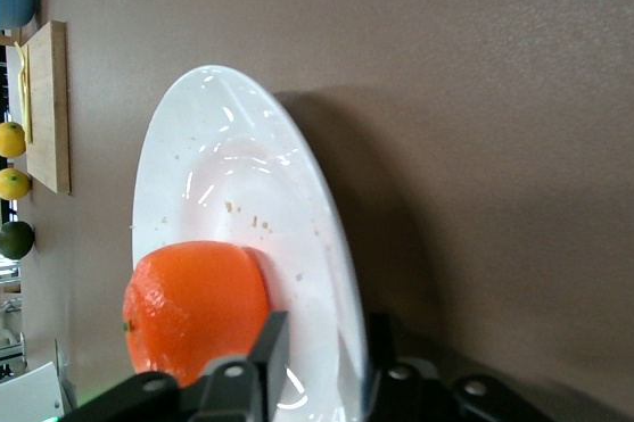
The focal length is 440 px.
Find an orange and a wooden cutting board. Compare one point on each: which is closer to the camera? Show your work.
Orange: at (197, 301), depth ≈ 18.8 cm
Wooden cutting board: at (48, 151), depth ≈ 66.6 cm
Compare the depths: 18.8 < 66.6
Closer to the camera: orange
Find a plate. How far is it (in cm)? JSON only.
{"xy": [230, 172], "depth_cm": 24.1}
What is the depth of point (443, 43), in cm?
14.7
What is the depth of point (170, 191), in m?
0.261
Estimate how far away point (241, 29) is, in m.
0.244
